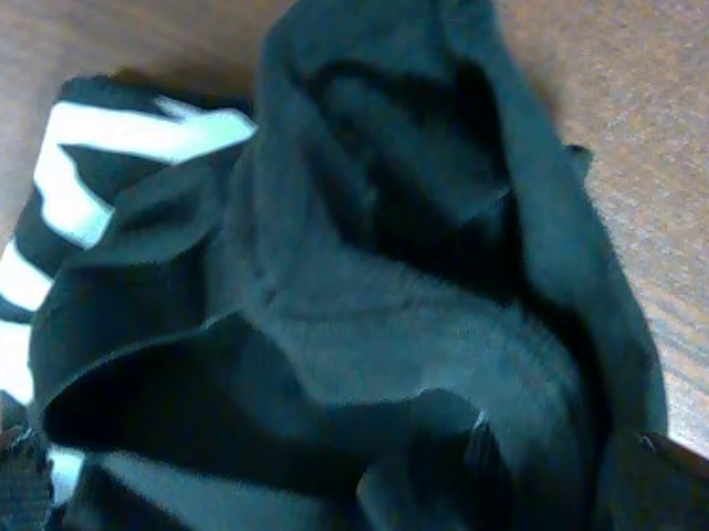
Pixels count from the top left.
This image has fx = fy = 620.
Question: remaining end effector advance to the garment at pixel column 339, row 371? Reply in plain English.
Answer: Depth-wise, along the approach, the garment at pixel column 339, row 371 lies in front of the fingers by 4.4cm.

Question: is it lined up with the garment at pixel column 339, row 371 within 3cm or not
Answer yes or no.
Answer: Yes.

